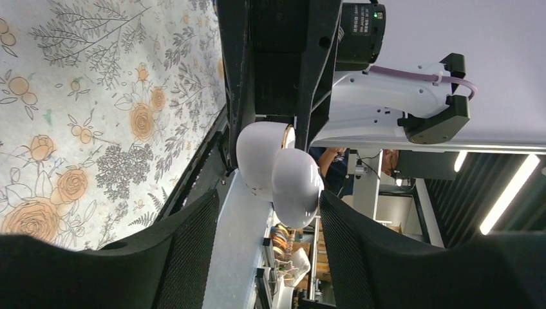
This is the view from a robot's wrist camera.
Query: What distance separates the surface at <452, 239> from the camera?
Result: Close to 382.9 cm.
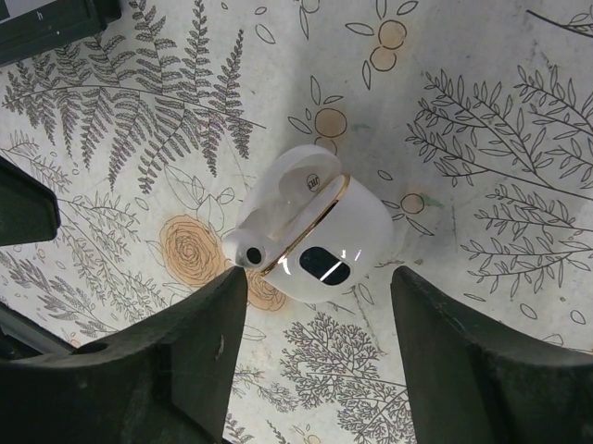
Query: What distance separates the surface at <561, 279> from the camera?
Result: Close to 13.1 cm.
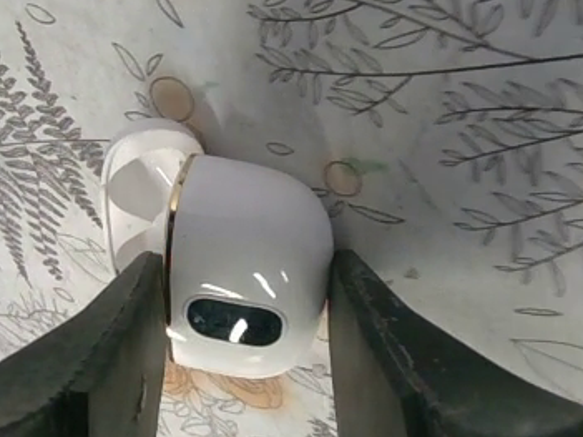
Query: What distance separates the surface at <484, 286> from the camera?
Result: Close to 13.5 cm.
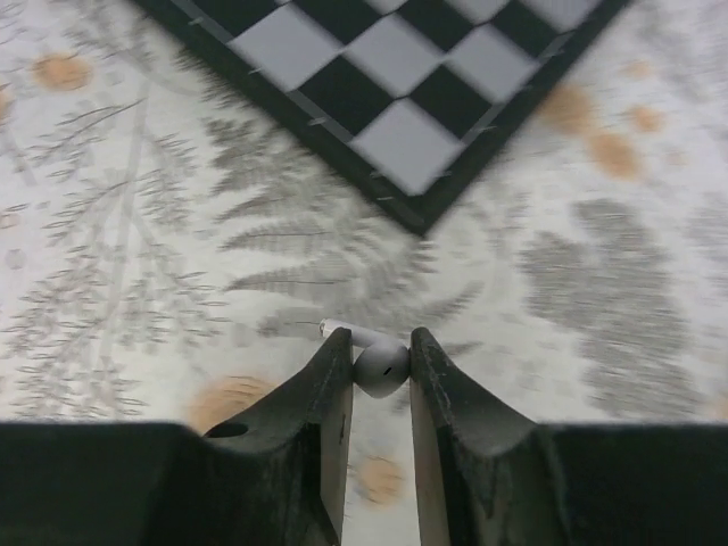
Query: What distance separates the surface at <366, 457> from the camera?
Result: Close to 19.0 cm.
